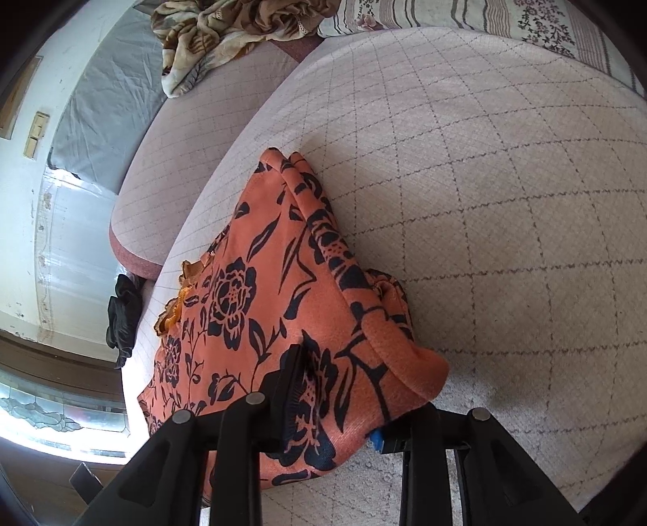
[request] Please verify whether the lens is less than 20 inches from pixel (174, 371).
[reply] yep
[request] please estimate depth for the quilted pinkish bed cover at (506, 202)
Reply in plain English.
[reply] About 3.6 inches from the camera.
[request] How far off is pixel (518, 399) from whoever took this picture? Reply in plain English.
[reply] Roughly 2.8 inches.
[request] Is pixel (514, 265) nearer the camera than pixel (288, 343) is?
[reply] yep
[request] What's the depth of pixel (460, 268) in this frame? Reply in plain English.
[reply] 4.1 inches.
